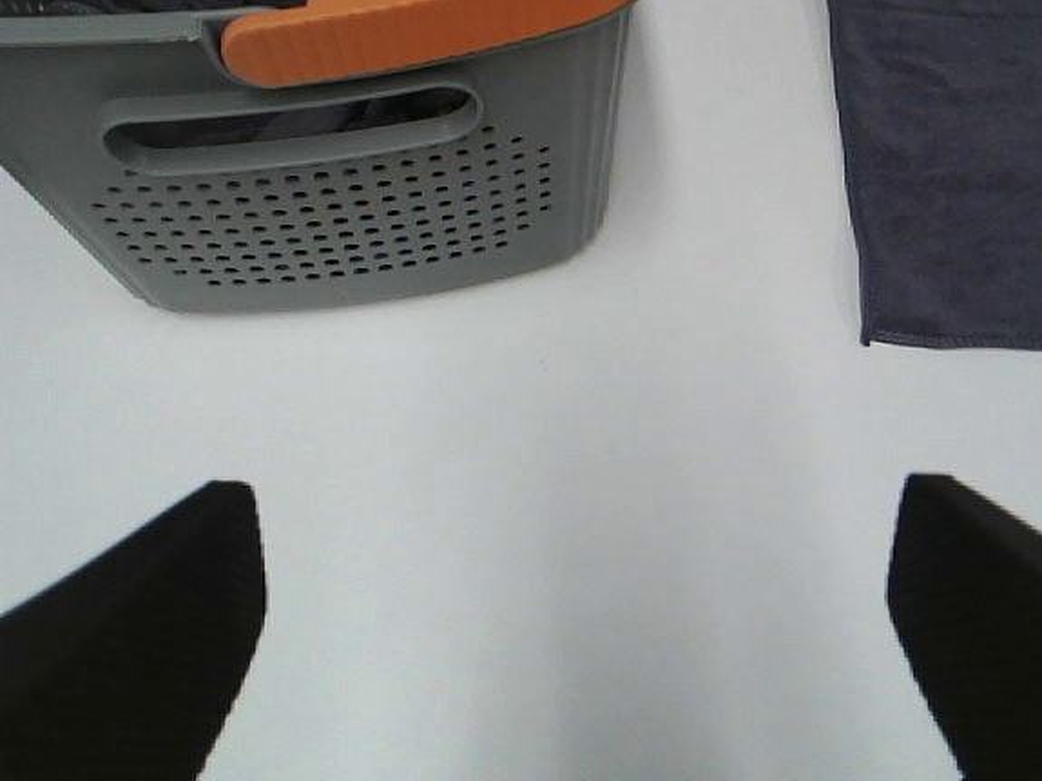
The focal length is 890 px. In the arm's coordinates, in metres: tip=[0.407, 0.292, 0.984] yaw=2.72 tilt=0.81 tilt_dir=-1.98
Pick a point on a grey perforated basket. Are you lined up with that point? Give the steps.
Grey perforated basket: at (484, 191)
Where the gripper would land if lowered straight down: (566, 669)
Offset right in the picture ≈ -0.035 m
Offset up in the picture ≈ 0.171 m
Picture right, in the arm's axes = (cos(yaw), sin(yaw)) = (cos(2.72), sin(2.72)) = (-0.912, 0.409)
Picture up, in the arm's axes = (-sin(yaw), cos(yaw)) = (-0.409, -0.912)
Move = offset right × picture right + offset up × picture up = -0.035 × (-0.912, 0.409) + 0.171 × (-0.409, -0.912) = (-0.038, -0.170) m
Goal = tip + move = (0.407, 0.292) + (-0.038, -0.170) = (0.369, 0.122) m
Distance to move = √((-0.038)² + (-0.170)²) = 0.174 m
Lined up (within 0.02 m)? 0.174 ≥ 0.02, so no
